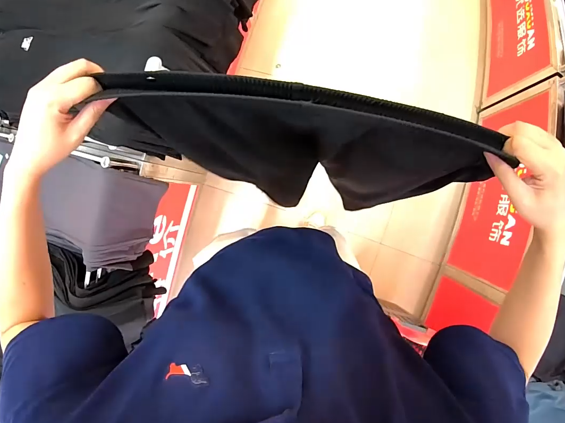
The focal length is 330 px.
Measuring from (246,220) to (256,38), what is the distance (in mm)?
866

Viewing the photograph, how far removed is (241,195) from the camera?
5.066ft

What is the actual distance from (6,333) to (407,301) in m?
1.44

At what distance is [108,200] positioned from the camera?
627 millimetres

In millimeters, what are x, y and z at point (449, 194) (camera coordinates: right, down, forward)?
(786, -91, 1395)

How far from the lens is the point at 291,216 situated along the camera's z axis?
1.41 metres

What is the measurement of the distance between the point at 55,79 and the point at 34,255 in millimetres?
195

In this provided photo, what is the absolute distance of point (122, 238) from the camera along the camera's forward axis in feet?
2.36

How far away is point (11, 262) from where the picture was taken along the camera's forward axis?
0.25 meters

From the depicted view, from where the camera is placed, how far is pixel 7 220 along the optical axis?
0.808 feet

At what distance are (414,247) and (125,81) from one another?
140.9cm

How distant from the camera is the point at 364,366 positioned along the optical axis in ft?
0.85

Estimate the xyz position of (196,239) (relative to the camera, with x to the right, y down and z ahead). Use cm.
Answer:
(-37.6, 12.4, 140.4)

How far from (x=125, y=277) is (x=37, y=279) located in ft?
1.75

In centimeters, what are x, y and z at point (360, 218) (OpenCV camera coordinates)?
(33.6, 2.7, 138.3)

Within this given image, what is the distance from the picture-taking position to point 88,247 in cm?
64.2

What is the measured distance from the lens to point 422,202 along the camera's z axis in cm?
138.9

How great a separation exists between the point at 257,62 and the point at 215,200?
0.69 metres
